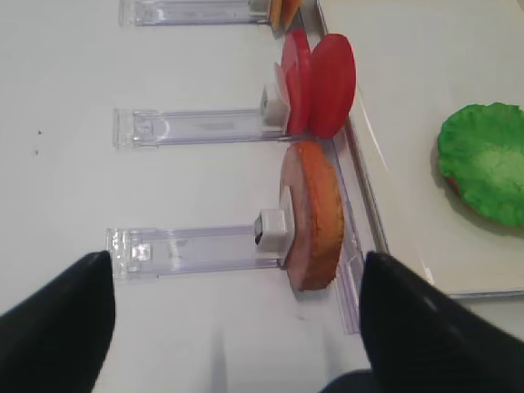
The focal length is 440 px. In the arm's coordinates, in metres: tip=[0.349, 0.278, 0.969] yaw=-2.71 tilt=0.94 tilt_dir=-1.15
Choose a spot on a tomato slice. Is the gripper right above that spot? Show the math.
Tomato slice: at (333, 58)
Going straight down, the gripper lands at: (229, 373)
Error right in the image: about 0.076 m
Error up in the image: about 0.202 m
Image right, in the arm's axes = (cos(yaw), sin(yaw)) = (cos(-2.71), sin(-2.71)) = (-0.908, -0.418)
Image up, in the arm's axes = (-sin(yaw), cos(yaw)) = (0.418, -0.908)
Move = error right * image right + error up * image up = 0.076 * (-0.908, -0.418) + 0.202 * (0.418, -0.908) = (0.015, -0.215) m
Target = tip + move = (0.349, 0.278) + (0.015, -0.215) = (0.364, 0.063) m
Distance to move = sqrt(0.015^2 + (-0.215)^2) = 0.216 m
Lined up (within 0.02 m)? 0.216 >= 0.02, so no
